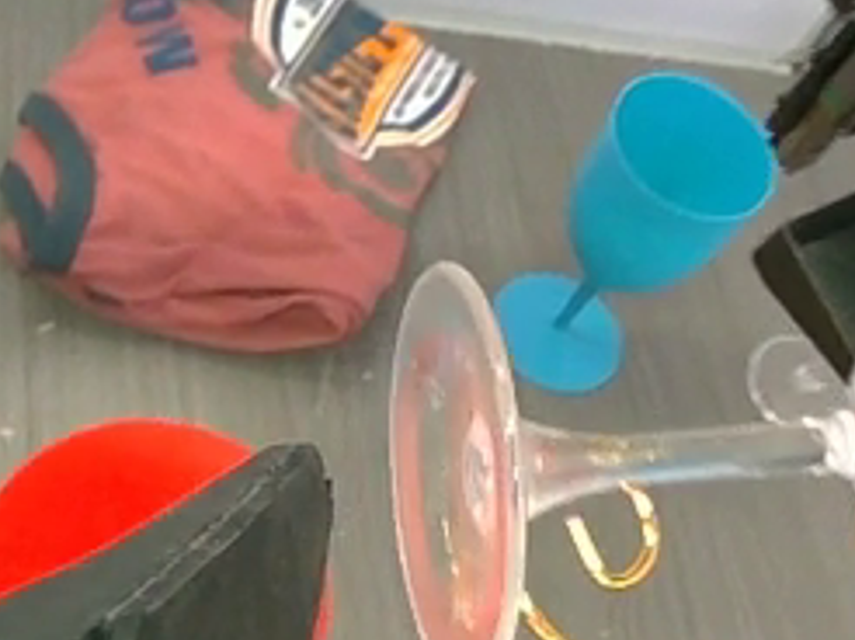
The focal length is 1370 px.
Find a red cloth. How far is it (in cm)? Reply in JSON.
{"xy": [217, 175], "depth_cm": 64.7}
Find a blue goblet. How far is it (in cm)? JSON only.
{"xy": [696, 144], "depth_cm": 65.8}
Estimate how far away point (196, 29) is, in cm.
68.4
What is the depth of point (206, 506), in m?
0.123
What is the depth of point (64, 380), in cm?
60.8
